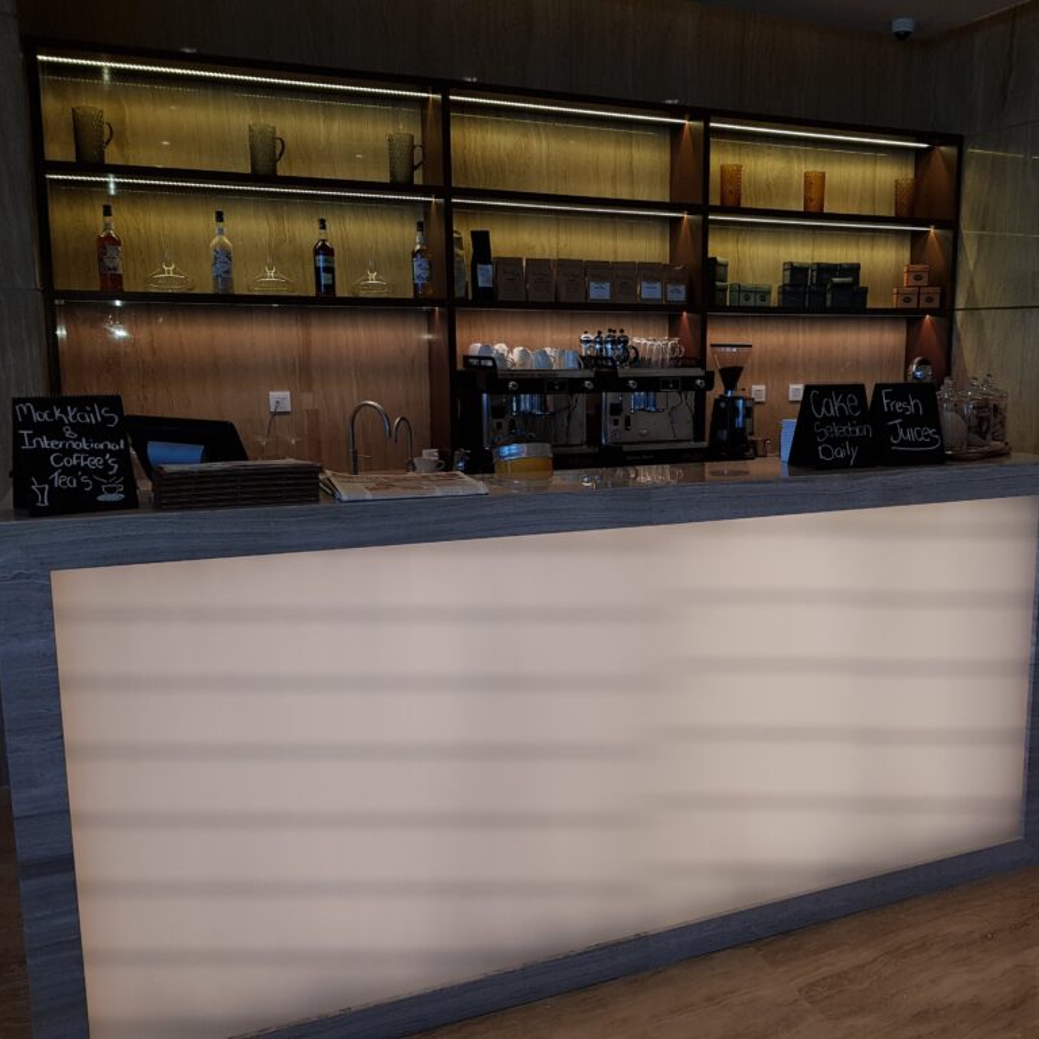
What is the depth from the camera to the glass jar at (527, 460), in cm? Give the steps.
Opposite edges: (493, 460), (553, 460)
True size across the line of sight ≈ 14.1 cm
Size in pixels = 553 - 493 = 60 px
Focal length ≈ 1040 px
Distance from the camera = focal length × true size / size in pixels = 1040 × 14.1 / 60 = 244.4 cm
